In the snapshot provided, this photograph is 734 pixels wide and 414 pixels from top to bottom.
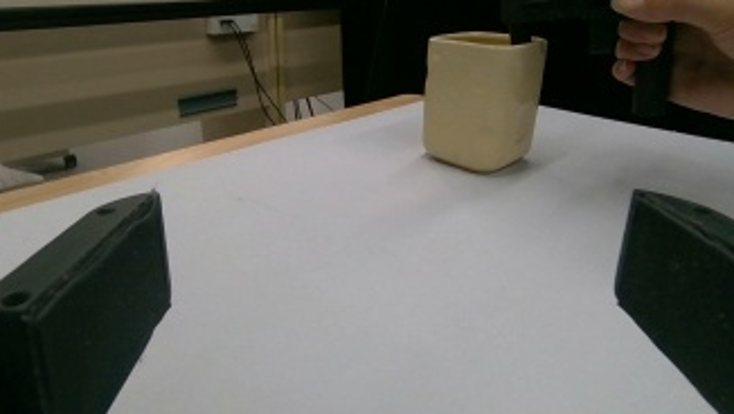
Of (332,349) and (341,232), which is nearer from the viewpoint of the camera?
(332,349)

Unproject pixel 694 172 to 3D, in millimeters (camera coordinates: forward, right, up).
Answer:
(449, 291, 32)

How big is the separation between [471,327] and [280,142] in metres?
0.314

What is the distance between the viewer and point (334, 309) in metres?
0.261

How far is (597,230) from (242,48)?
144.3 cm

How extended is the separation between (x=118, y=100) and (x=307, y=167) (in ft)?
3.844

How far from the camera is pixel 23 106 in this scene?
1196 mm

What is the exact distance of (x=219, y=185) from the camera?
40.0 cm

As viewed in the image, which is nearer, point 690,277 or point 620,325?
point 690,277

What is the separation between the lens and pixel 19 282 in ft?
0.204

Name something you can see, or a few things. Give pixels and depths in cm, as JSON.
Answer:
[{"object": "cream cup", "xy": [485, 100], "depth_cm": 40.0}]

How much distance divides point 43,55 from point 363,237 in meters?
1.254

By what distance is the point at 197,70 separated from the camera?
149.2 centimetres

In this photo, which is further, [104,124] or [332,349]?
[104,124]

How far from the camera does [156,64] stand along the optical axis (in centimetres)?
139.7

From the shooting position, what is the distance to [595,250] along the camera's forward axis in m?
0.323

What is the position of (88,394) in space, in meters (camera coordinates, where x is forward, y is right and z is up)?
(0.068, -0.040, -0.027)

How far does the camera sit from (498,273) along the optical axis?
0.295 m
